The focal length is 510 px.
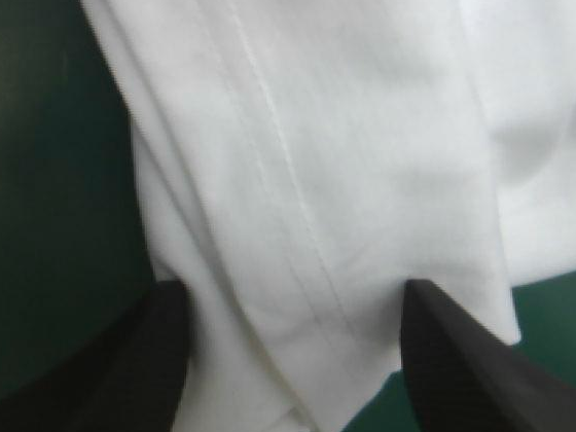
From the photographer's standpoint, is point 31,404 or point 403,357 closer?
point 31,404

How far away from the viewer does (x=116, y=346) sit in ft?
0.29

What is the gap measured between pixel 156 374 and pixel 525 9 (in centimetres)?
11.2

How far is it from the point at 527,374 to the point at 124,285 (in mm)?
94

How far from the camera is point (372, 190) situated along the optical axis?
11.5cm

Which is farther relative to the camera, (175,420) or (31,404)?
(175,420)

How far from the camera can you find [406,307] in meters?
0.12

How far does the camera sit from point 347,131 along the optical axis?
4.25 inches

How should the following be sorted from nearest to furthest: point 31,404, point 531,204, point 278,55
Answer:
point 31,404
point 278,55
point 531,204

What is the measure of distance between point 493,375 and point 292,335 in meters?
0.05

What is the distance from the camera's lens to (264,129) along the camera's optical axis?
0.340ft

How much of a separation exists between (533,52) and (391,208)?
51mm

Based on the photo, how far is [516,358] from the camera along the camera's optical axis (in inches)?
3.36

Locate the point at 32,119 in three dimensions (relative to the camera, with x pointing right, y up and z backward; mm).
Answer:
(-53, 20, -106)

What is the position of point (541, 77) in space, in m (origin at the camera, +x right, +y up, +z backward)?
(0.062, 0.034, -0.123)

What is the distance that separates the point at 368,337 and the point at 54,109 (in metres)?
0.09

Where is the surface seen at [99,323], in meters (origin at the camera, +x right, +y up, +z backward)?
(-0.049, -0.028, -0.137)

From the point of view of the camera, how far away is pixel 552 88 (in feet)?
0.41

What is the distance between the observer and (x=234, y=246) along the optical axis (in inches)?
4.23

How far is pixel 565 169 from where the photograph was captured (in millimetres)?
140

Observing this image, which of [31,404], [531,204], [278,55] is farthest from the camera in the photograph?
[531,204]

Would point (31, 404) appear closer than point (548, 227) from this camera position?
Yes

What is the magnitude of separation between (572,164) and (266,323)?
94 mm
